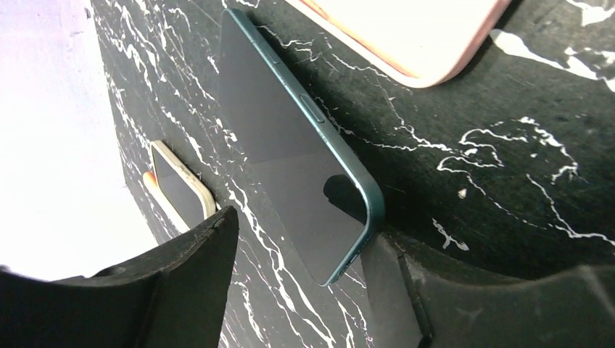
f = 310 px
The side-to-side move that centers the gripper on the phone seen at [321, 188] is 1.1cm to the right.
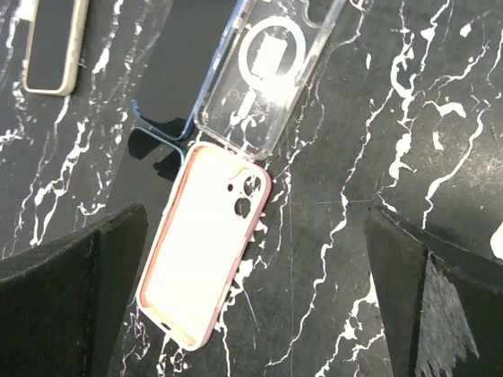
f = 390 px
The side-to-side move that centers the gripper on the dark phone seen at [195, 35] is 5.4cm to the left.
